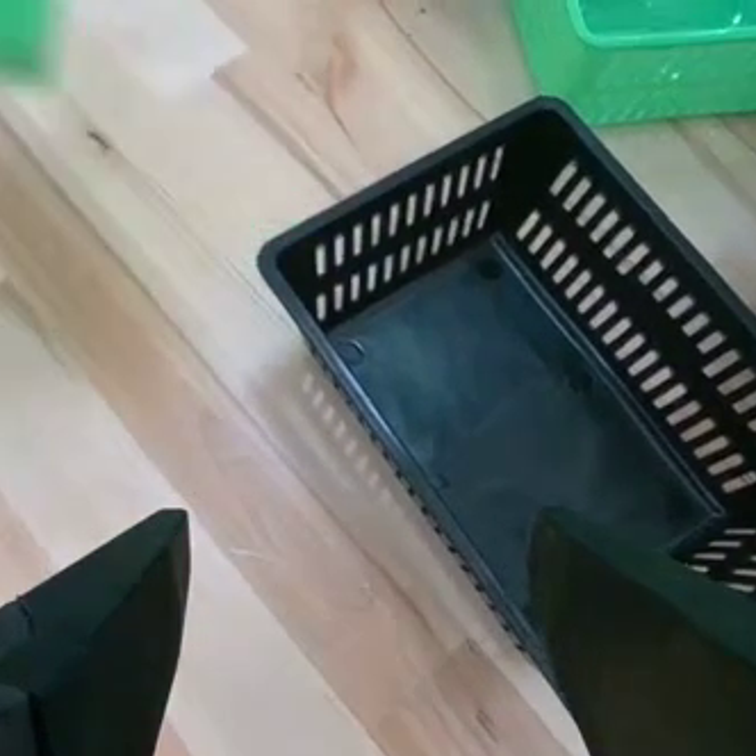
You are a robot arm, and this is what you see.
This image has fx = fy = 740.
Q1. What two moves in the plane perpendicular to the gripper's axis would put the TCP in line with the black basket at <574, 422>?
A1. It's 8.3cm right and 3.6cm down in the gripper's frame.

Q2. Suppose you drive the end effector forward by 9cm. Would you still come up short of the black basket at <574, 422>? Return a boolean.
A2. True

